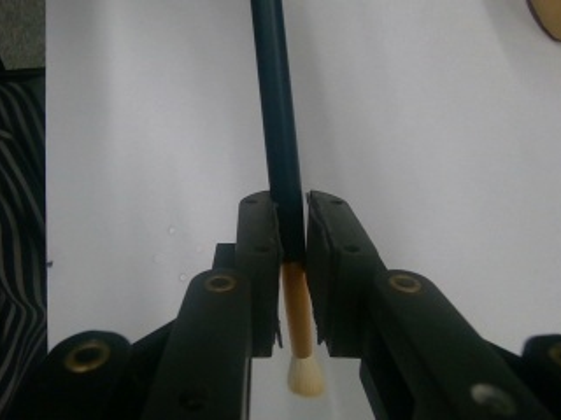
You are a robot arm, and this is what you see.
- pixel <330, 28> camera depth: 23 cm
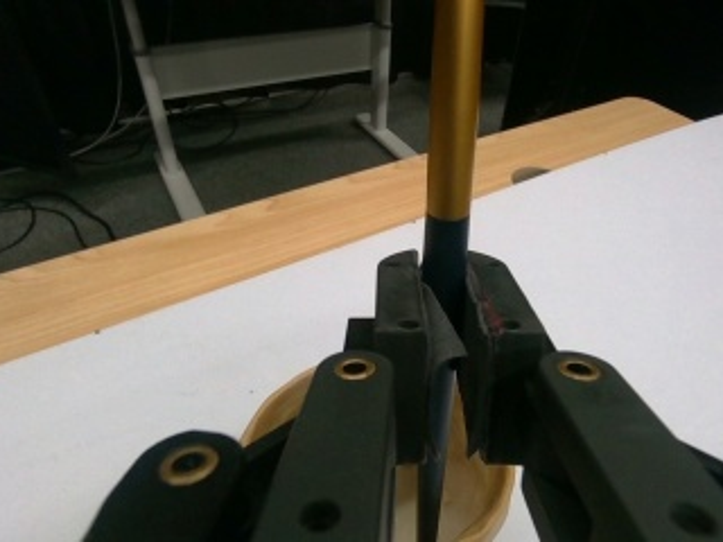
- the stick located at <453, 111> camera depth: 8 cm
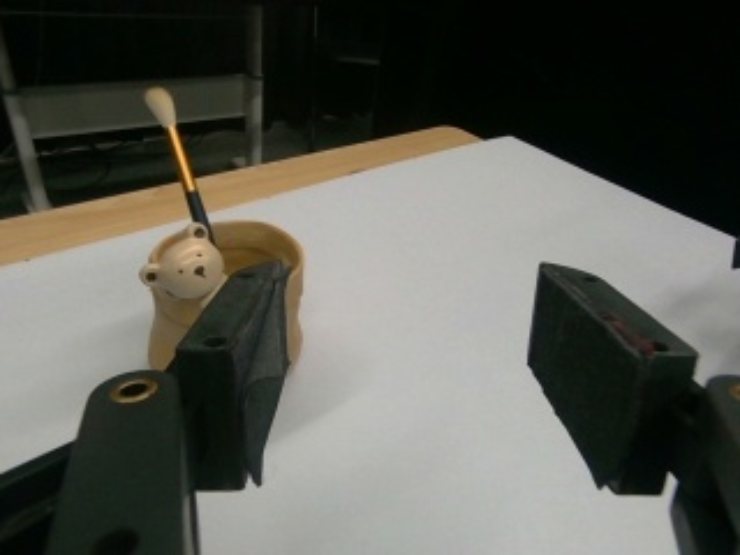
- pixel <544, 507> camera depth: 26 cm
